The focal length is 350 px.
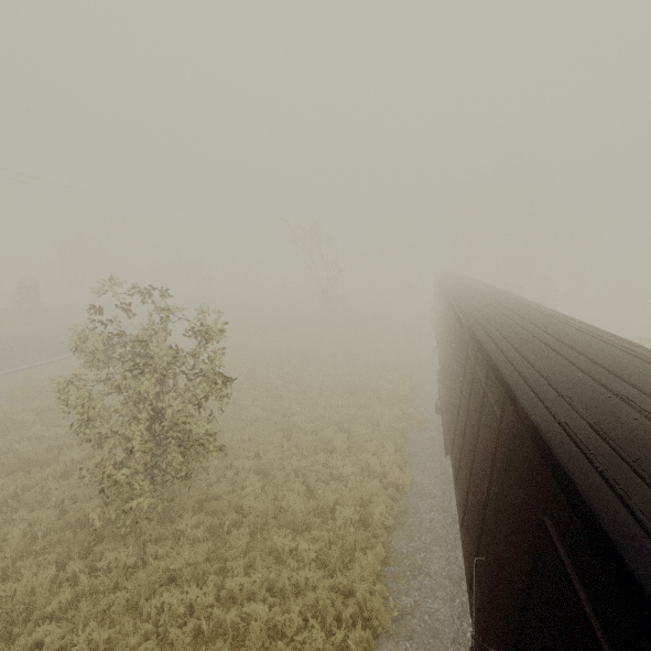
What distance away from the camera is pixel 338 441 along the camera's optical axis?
12472 millimetres

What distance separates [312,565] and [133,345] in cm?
666

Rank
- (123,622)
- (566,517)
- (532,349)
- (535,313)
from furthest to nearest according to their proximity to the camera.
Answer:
(535,313) → (123,622) → (532,349) → (566,517)

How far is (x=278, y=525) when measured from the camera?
29.7ft

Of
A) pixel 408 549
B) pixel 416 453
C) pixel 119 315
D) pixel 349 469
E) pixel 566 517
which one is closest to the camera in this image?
pixel 566 517

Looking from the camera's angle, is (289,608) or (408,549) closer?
(289,608)

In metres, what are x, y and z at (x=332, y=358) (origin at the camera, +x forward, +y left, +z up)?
(22.47, -0.41, -2.11)

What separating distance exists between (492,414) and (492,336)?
2329mm

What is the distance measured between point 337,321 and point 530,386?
98.0ft

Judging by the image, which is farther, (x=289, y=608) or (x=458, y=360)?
(x=458, y=360)

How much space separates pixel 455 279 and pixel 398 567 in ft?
68.1

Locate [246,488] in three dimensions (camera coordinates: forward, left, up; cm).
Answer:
(978, 220, -452)

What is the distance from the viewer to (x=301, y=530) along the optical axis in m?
9.08

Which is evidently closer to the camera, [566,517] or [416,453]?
[566,517]

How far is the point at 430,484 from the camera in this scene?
1045 centimetres

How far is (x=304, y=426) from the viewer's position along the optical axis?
13.5 m

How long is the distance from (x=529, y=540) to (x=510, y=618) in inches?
38.9

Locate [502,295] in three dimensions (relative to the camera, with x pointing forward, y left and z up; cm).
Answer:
(1459, -730, 122)

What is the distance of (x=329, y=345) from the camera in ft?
85.7

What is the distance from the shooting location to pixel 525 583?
11.2 ft

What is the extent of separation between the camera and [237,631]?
21.7 ft
